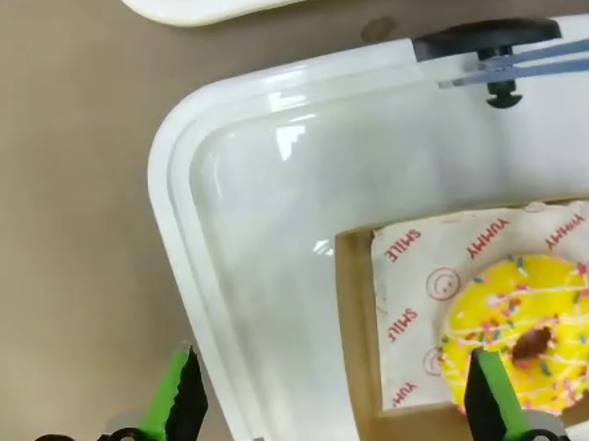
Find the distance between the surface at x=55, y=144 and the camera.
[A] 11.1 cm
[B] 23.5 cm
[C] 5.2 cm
B
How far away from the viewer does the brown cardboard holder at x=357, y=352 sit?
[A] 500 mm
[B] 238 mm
B
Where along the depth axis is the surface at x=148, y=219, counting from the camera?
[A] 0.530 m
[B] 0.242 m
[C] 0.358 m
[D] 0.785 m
B
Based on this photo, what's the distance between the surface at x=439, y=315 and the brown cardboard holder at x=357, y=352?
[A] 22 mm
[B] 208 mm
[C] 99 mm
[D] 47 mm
D
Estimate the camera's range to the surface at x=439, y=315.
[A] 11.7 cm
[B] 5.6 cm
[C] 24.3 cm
C
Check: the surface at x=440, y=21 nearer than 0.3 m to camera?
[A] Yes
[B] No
A
